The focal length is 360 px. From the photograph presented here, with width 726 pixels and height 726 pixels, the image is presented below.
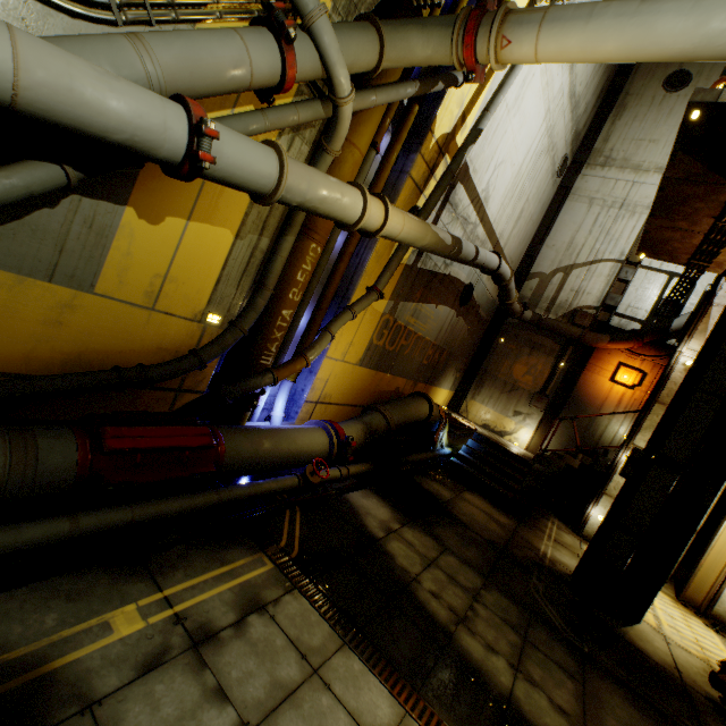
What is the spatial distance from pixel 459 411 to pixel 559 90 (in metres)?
11.4

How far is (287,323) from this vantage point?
239 inches

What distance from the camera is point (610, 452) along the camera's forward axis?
1111 cm

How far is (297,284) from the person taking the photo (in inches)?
230

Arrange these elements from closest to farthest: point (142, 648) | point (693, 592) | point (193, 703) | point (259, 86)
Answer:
point (193, 703) < point (142, 648) < point (259, 86) < point (693, 592)

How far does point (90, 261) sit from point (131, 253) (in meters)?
0.41

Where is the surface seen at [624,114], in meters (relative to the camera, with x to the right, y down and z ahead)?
(10.13, -9.65, 14.06)

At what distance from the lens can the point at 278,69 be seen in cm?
378

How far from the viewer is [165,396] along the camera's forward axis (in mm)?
5176

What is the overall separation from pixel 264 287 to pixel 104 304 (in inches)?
78.5

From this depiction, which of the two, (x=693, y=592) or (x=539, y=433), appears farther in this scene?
(x=539, y=433)

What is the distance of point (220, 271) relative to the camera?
5.02 meters

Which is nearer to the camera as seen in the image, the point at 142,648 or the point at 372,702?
the point at 142,648

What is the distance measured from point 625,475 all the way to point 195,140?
8.81 m

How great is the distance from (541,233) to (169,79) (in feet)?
49.6

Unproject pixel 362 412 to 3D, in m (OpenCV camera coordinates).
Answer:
(-0.01, 1.21, 8.91)

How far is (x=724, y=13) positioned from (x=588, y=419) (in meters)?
12.3

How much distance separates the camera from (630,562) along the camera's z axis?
22.6 ft

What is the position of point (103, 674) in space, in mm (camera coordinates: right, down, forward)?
(-1785, 2145, 2500)

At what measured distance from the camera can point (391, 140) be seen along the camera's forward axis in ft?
22.0

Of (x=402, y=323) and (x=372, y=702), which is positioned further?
(x=402, y=323)

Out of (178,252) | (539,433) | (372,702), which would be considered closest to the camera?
(372,702)

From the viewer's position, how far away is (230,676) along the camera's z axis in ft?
9.34
